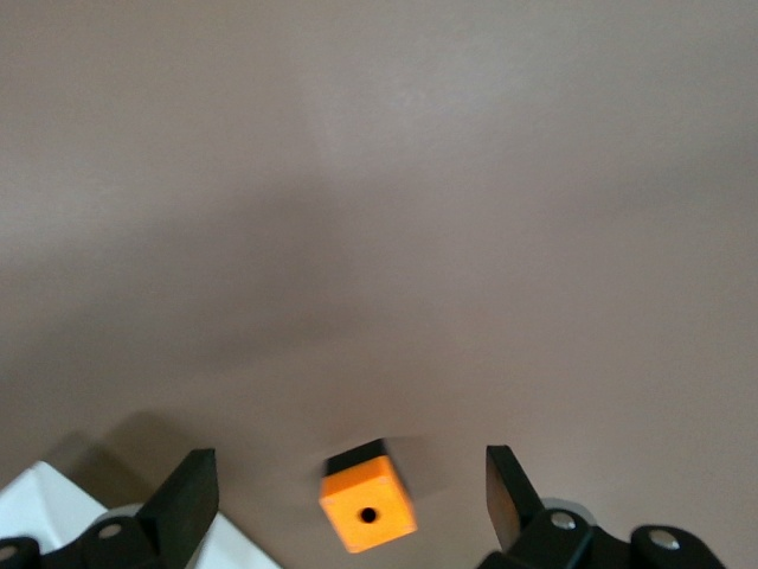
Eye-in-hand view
From the tips of the fingers, how far is it to the orange box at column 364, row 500?
=> 33.8 centimeters
